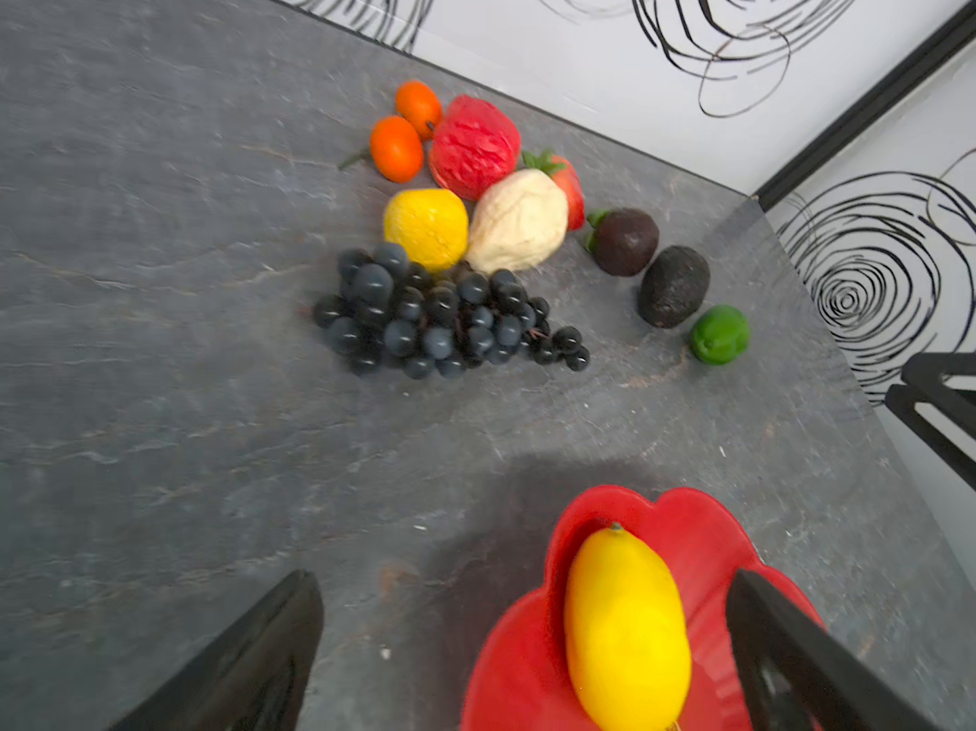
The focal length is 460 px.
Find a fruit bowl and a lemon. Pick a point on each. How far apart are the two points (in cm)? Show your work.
Fruit bowl: at (518, 689), depth ~ 21.2 cm
Lemon: at (627, 636), depth ~ 20.9 cm
Offset across the image ~ 5.6 cm
Depth offset = 21.2 - 20.9 = 0.3 cm
Straight-line distance = sqrt(offset across the image**2 + depth offset**2) = sqrt(5.6**2 + 0.3**2) = 5.6 cm
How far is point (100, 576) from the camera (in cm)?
17.5
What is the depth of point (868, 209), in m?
0.676
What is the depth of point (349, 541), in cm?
22.3
